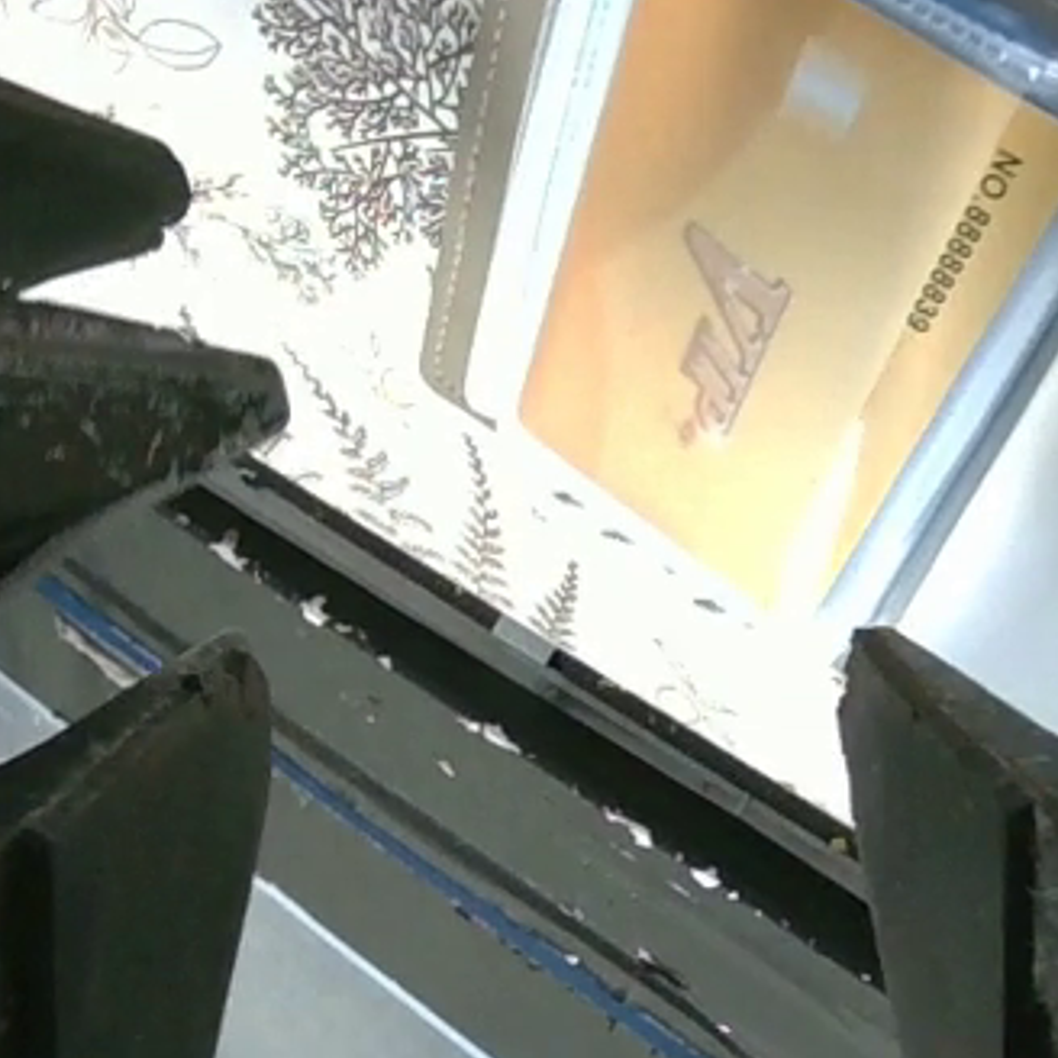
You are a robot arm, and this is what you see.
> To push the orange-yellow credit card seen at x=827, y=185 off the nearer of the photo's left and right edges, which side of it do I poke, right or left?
left
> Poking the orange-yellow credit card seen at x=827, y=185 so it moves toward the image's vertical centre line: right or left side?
right
